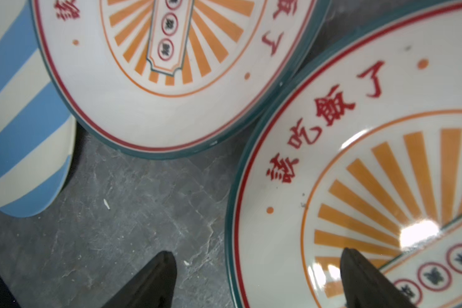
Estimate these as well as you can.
[request] Along the approach direction, how far must the gripper still advance to reach the sunburst plate at pixel (433, 62)? Give it in inches.
[reply] 1.1
[request] I'm trying to aim at the sunburst plate at pixel (433, 62) — tell me the sideways and up/down shift. Give it in inches.
[reply] right 2.8, up 3.0
